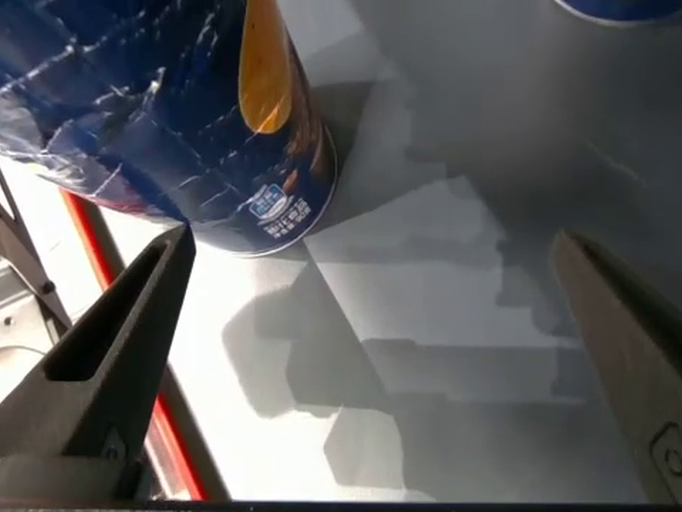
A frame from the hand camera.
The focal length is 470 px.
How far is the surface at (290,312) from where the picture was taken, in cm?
17cm.

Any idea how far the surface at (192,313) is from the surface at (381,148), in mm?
96mm.

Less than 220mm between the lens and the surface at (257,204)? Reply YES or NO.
YES.

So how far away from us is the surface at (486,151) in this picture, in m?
0.17m.

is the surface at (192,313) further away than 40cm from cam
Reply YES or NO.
NO.

